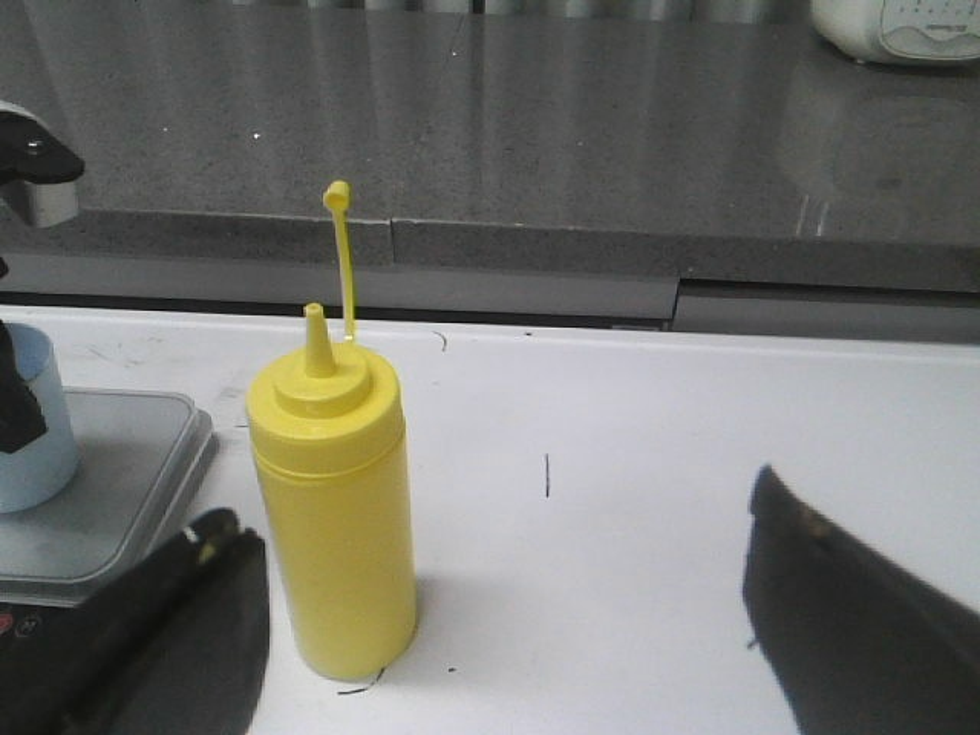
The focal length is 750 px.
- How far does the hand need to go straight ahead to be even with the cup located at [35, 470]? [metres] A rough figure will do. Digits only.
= 0.25
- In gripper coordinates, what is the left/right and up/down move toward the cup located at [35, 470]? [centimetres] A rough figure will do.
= left 24, down 13
